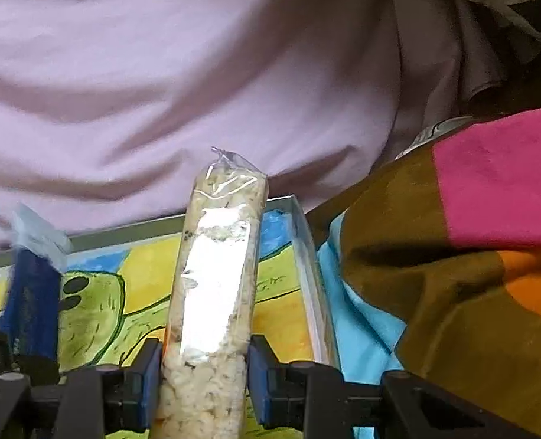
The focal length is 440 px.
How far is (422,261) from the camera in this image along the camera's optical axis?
20.6cm

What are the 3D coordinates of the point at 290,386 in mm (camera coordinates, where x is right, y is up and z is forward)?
(5, -39, 99)

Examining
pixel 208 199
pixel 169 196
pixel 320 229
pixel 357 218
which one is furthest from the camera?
pixel 169 196

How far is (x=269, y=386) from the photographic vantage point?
0.10m

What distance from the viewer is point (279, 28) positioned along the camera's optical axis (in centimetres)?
38.8

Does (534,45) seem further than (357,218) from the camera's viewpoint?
Yes

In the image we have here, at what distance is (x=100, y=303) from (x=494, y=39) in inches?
16.96

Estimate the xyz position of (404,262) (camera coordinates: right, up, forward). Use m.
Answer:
(0.068, -0.021, 0.213)

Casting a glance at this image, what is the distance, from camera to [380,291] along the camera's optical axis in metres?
0.21

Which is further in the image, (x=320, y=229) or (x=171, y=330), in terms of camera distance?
(x=320, y=229)

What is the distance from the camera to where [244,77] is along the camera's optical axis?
391 millimetres

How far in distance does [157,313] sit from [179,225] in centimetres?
8.7

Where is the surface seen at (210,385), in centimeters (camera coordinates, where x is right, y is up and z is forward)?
(-1.7, -4.8, 12.0)

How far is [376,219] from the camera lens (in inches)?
9.00

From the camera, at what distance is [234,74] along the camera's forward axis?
1.262 ft

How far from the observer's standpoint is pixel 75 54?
14.39 inches

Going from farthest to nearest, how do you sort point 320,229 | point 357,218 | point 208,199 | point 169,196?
point 169,196, point 320,229, point 357,218, point 208,199

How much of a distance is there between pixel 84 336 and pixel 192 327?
0.590 ft

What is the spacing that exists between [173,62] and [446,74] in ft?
0.82

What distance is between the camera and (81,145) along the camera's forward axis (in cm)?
36.6

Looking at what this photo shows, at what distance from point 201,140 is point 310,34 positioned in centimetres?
15.3

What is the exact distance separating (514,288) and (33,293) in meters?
0.25

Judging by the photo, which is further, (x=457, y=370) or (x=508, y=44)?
(x=508, y=44)
